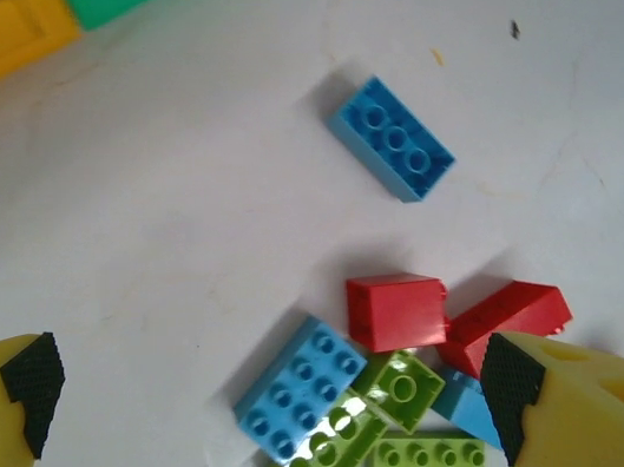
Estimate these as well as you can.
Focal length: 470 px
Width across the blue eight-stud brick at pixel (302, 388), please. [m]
0.035 meters
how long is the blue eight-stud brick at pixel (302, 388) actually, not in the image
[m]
0.063 meters
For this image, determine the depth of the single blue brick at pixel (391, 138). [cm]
24.9 centimeters
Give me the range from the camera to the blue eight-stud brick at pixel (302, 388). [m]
0.222 meters
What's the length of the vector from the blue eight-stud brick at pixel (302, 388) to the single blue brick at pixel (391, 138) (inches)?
5.3 inches
